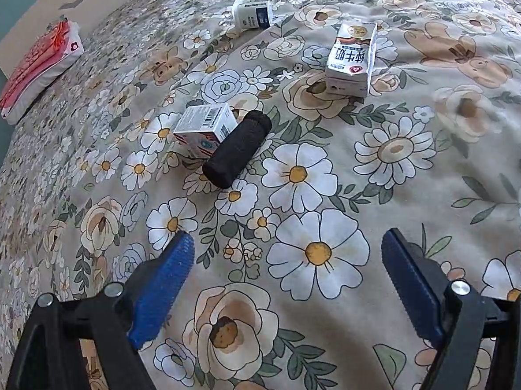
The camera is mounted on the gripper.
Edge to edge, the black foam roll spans 3.2cm.
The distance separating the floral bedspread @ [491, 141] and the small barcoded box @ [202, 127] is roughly 29.0cm.
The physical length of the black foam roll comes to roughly 8.9cm.
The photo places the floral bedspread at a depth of 20.6cm.
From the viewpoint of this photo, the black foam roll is 25.7cm away.
